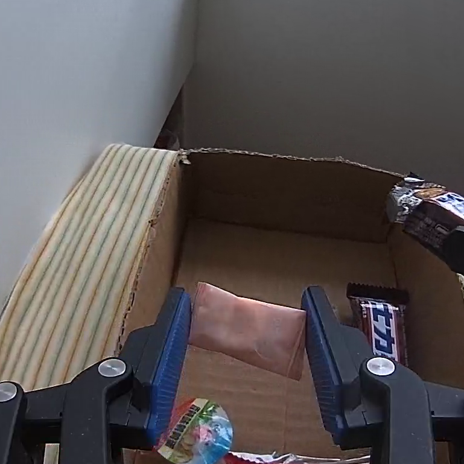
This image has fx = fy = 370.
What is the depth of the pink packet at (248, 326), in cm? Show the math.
Actual size ≈ 2.1 cm
Endpoints: (240, 361), (256, 299)
Size in the image = √((256 − 240)² + (361 − 299)²) = 64 px
Distance from the camera = focal length × actual size / size in the image = 370 × 2.1 / 64 = 12.1 cm
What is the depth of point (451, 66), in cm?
61.8
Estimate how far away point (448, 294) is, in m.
0.18
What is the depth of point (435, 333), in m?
0.18
